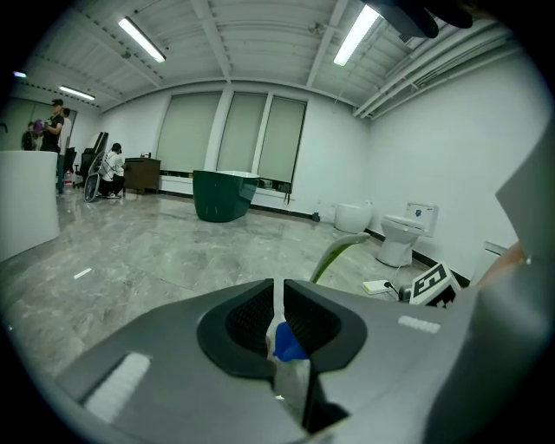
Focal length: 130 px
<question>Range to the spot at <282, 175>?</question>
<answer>About 2.65 m.</answer>
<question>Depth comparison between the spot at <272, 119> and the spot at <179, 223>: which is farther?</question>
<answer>The spot at <272, 119>.</answer>
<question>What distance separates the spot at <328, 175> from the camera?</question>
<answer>About 2.57 m.</answer>
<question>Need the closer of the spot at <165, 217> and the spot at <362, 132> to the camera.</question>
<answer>The spot at <165, 217>.</answer>
